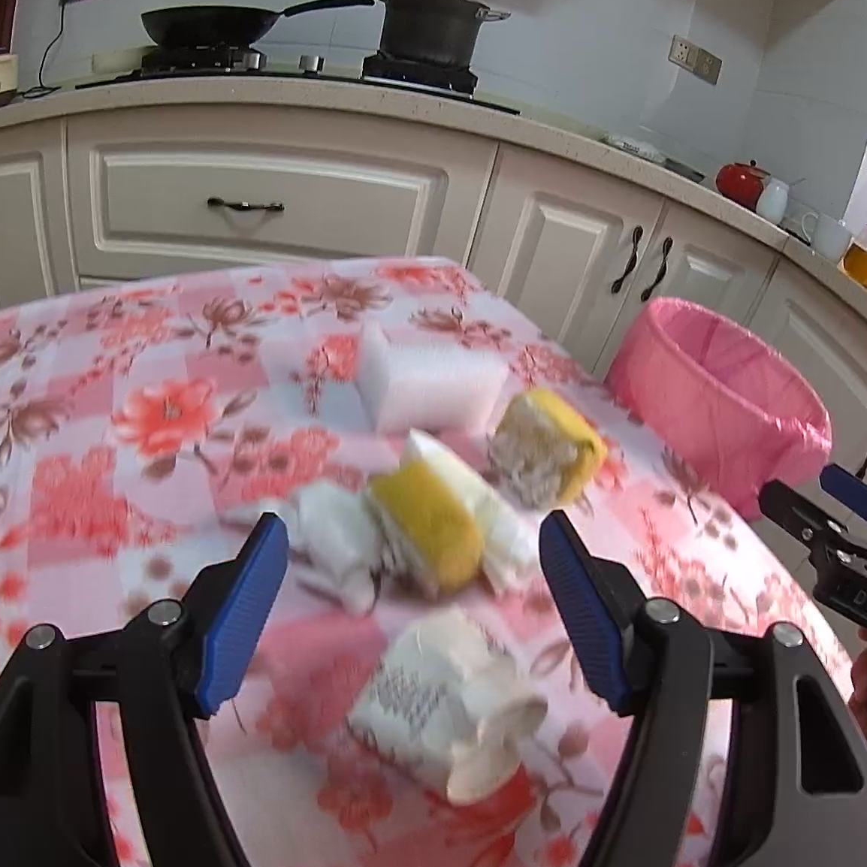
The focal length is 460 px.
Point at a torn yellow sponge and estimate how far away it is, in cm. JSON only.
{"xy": [548, 451], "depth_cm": 26.1}
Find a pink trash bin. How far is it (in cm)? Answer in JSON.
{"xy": [710, 387], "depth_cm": 31.9}
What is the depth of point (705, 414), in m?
0.33
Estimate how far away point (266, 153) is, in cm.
61.0
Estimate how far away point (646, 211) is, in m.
0.65
